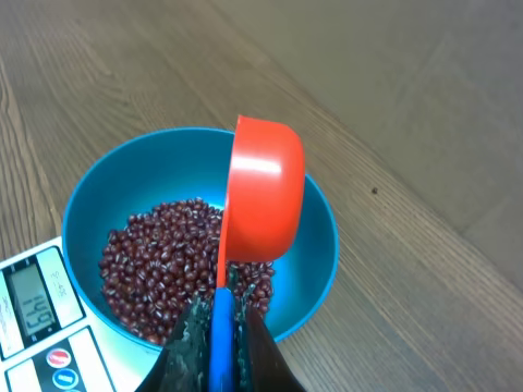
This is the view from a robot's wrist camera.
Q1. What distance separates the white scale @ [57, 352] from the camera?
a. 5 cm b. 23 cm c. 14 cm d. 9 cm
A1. b. 23 cm

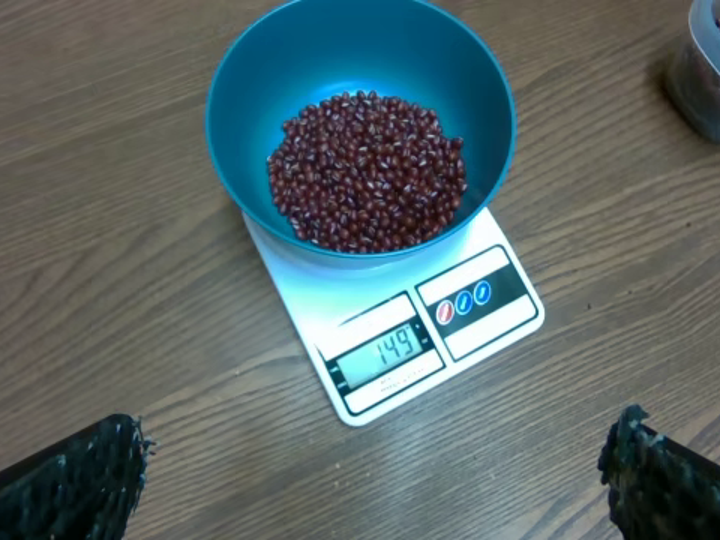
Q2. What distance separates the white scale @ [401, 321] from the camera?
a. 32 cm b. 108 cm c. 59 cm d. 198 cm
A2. a. 32 cm

